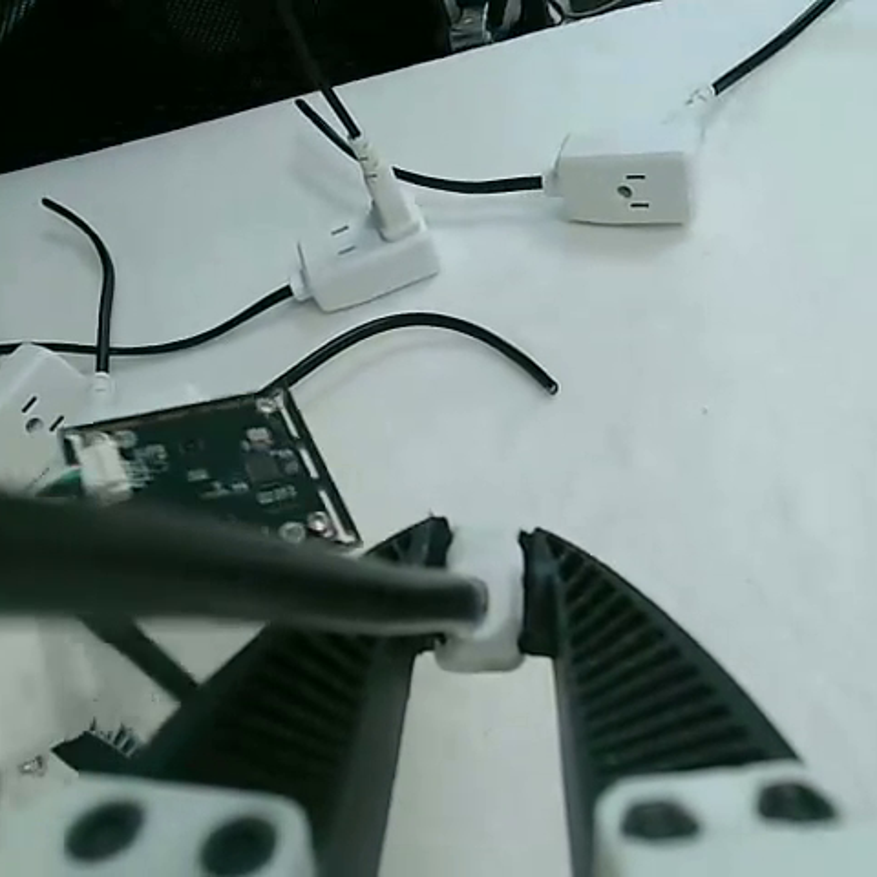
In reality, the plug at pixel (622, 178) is 29 millimetres wide.
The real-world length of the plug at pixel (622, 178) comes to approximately 47 millimetres.
